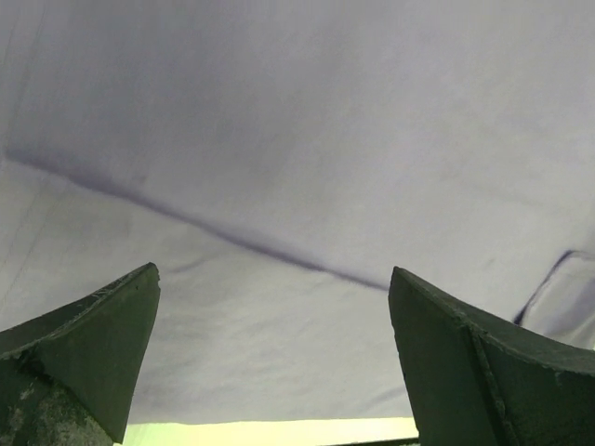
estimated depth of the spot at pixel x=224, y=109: 16.0 centimeters.
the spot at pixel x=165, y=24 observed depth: 13.6 centimeters.
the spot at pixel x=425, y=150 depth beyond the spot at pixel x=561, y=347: 14.2 centimeters.
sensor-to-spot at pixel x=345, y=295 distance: 25.2 centimeters.
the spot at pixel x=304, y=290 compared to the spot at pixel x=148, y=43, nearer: The spot at pixel x=148, y=43.
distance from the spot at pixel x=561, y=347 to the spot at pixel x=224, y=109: 13.3 centimeters.
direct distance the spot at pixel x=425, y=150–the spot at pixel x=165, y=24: 14.8 centimeters.
